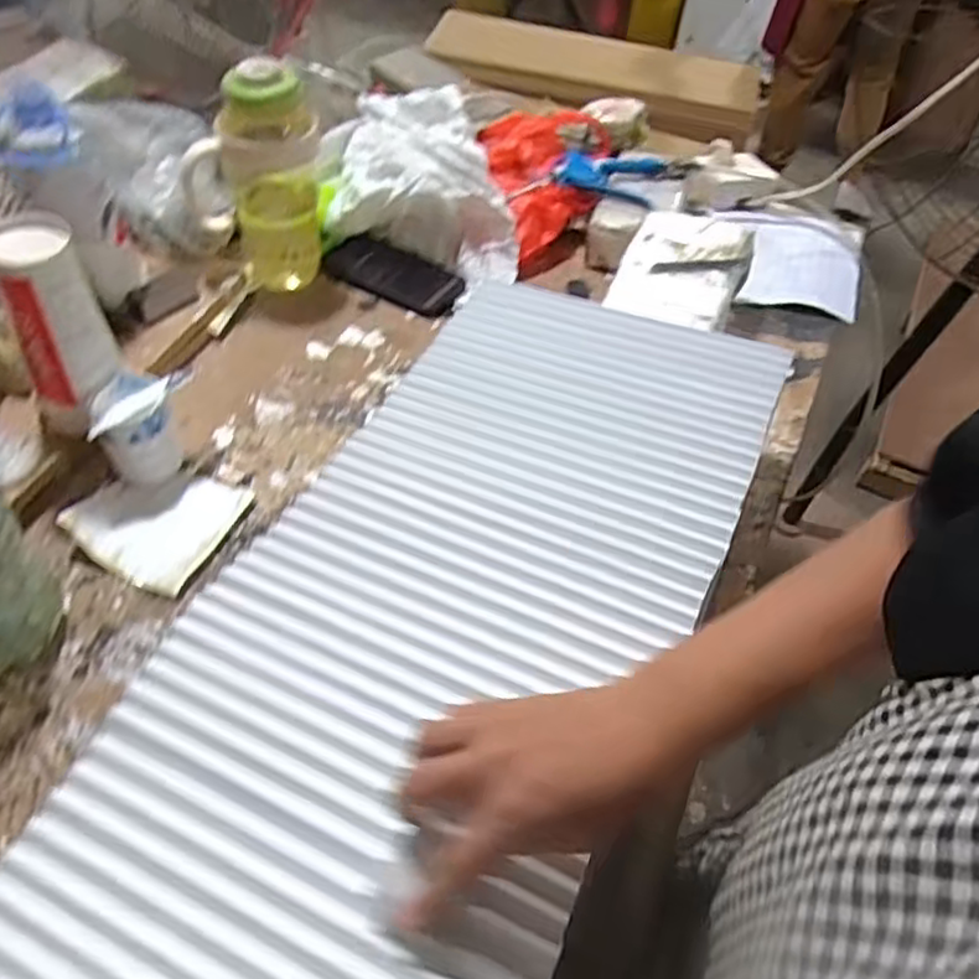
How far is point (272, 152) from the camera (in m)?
0.819
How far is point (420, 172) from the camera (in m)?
0.877
